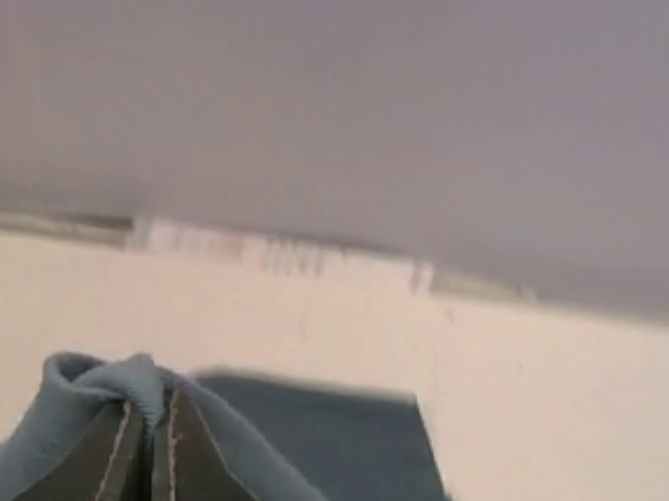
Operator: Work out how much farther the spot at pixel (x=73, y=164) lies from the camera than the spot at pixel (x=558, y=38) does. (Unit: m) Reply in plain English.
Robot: Along the optical axis, the spot at pixel (x=73, y=164) is offset behind the spot at pixel (x=558, y=38) by 0.229 m.
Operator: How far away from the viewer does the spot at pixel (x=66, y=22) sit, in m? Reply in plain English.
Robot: The spot at pixel (x=66, y=22) lies at roughly 0.825 m from the camera.
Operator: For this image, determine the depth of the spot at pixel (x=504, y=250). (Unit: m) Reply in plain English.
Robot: In this image, the depth of the spot at pixel (x=504, y=250) is roughly 0.882 m.
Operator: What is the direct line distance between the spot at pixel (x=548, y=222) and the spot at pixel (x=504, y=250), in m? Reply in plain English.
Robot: Taking depth into account, the spot at pixel (x=548, y=222) and the spot at pixel (x=504, y=250) are 0.053 m apart.
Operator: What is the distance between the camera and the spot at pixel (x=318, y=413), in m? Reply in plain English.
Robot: The spot at pixel (x=318, y=413) sits 0.774 m from the camera.
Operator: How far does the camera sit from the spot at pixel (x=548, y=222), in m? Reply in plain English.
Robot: The depth of the spot at pixel (x=548, y=222) is 0.848 m.
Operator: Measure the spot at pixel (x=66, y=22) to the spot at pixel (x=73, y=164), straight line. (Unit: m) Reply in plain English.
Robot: The estimated distance from the spot at pixel (x=73, y=164) to the spot at pixel (x=66, y=22) is 0.177 m.
